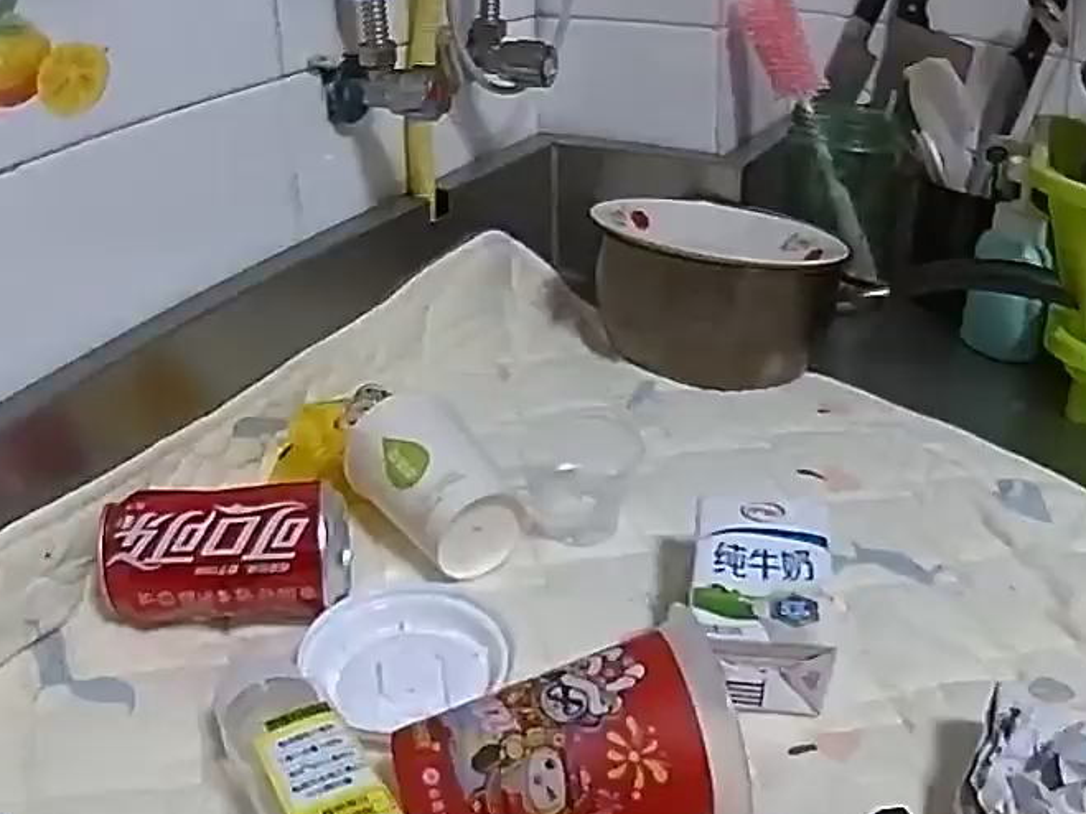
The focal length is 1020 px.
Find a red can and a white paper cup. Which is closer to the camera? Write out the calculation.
Red can: at (216, 549), depth ≈ 44.6 cm
White paper cup: at (417, 460), depth ≈ 49.5 cm
Depths: 44.6 < 49.5
Closer: red can
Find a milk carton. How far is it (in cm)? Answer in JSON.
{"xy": [765, 557], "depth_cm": 44.1}
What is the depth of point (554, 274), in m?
0.784
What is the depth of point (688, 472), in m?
0.577
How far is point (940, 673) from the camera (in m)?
0.426
